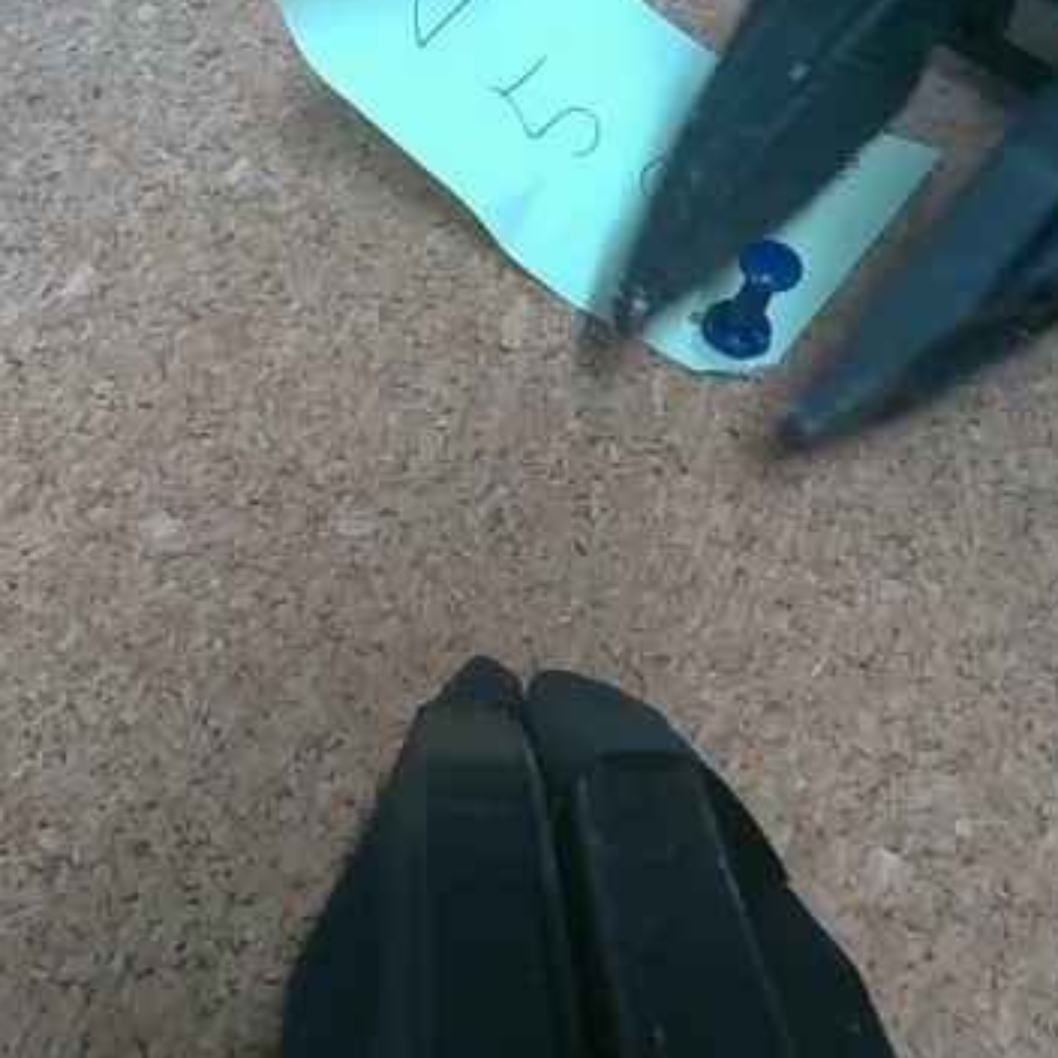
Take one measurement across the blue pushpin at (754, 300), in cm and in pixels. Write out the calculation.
Actual span ≈ 1.3 cm
Edges: (722, 350), (790, 247)
Span in pixels = √((790 - 722)² + (350 - 247)²) = 123 px
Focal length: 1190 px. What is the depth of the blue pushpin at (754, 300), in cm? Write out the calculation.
Distance = focal length × actual span / span in pixels = 1190 × 1.3 / 123 = 12.6 cm
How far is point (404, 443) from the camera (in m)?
0.123
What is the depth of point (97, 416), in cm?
12.2
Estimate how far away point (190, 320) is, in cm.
13.0
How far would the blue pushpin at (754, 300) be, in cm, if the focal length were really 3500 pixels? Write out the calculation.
Distance = focal length × actual span / span in pixels = 3500 × 1.3 / 123 = 37.0 cm
